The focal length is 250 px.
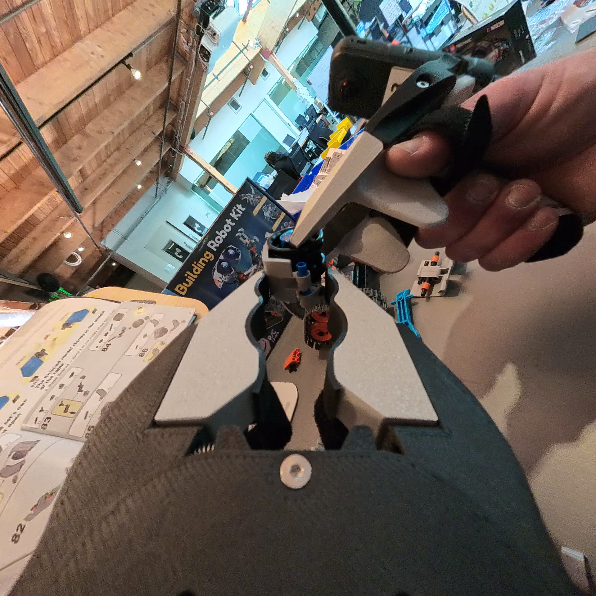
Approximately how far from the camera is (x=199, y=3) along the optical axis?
3286 mm

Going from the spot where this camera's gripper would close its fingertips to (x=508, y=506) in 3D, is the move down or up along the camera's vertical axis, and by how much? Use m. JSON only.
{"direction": "down", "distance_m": 0.055}

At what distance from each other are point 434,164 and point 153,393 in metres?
0.148

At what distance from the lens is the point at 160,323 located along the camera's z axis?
1.168ft

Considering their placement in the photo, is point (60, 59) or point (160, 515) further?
point (60, 59)

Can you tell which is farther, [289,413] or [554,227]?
[289,413]

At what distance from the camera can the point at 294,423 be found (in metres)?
0.338

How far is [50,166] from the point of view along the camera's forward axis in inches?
111.32

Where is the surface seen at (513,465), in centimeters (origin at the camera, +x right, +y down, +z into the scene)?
(4.6, 3.6, 5.4)

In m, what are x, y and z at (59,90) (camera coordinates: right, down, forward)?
(-2.496, -2.178, 2.620)

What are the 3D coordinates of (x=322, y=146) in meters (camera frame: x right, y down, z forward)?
(0.346, -2.105, 3.465)

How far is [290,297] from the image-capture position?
0.135 m

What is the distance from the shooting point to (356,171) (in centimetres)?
11.9

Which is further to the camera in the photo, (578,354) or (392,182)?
(578,354)

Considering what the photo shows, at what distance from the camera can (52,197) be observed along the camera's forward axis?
378.6 cm

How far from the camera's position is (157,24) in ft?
10.283

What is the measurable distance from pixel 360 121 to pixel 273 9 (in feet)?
15.353

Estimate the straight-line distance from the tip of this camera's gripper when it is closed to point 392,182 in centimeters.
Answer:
6.9

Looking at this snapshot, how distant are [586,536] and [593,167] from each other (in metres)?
0.190

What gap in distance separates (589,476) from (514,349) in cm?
8.5

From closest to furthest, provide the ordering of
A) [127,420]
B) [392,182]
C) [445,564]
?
[445,564]
[127,420]
[392,182]

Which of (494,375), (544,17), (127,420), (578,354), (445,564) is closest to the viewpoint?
(445,564)

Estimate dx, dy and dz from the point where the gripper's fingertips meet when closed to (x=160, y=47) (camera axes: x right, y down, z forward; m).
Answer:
(-2.142, -3.888, 3.747)

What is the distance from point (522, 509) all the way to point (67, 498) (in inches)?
3.45

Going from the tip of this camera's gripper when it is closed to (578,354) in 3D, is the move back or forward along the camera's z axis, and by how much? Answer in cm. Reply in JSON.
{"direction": "forward", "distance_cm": 2.0}

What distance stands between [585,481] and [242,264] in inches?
18.01

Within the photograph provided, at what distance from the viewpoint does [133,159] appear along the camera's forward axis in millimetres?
4873
